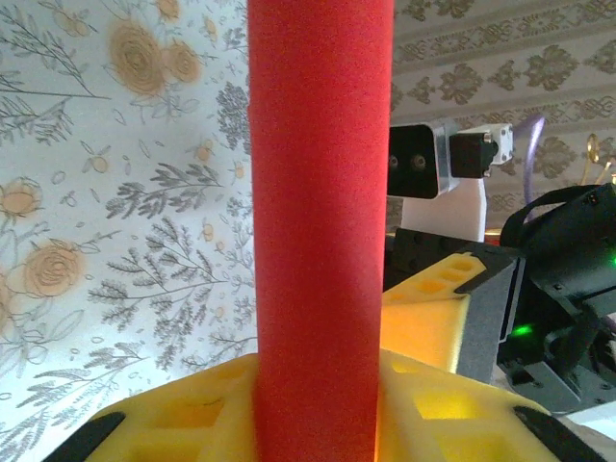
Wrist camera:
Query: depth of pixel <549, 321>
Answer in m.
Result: 0.249
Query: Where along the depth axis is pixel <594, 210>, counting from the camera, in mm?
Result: 209
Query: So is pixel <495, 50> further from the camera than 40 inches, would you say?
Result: No.
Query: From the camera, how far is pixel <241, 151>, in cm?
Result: 34.3
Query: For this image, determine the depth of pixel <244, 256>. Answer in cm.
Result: 34.6
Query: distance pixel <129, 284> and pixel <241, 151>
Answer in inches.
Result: 6.3
